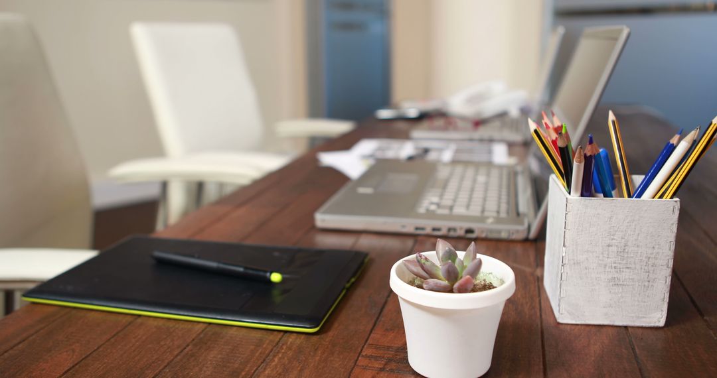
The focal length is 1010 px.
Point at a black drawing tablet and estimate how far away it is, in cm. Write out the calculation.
Pixel: (209, 290)
Endpoints: (26, 294), (350, 282)
Size in pixels = sqrt((350 - 26)^2 + (294 - 282)^2) = 324 px
Actual size ≈ 30.2 cm
Depth = focal length * actual size / size in pixels = 1010 * 30.2 / 324 = 94.1 cm
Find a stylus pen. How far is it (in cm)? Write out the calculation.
Pixel: (216, 266)
Endpoints: (152, 254), (283, 278)
Size in pixels = sqrt((283 - 152)^2 + (278 - 254)^2) = 133 px
Actual size ≈ 12.6 cm
Depth = focal length * actual size / size in pixels = 1010 * 12.6 / 133 = 95.7 cm
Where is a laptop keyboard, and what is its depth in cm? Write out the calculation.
Pixel: (469, 191)
Endpoints: (423, 194), (514, 188)
Size in pixels = sqrt((514 - 423)^2 + (194 - 188)^2) = 91 px
Actual size ≈ 11.0 cm
Depth = focal length * actual size / size in pixels = 1010 * 11.0 / 91 = 122.1 cm
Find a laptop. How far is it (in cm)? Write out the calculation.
Pixel: (475, 181)
Endpoints: (318, 226), (628, 35)
Size in pixels = sqrt((628 - 318)^2 + (226 - 35)^2) = 364 px
Actual size ≈ 42.9 cm
Depth = focal length * actual size / size in pixels = 1010 * 42.9 / 364 = 119.0 cm
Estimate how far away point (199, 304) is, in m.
0.906
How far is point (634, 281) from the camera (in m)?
0.859
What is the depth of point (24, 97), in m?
1.333
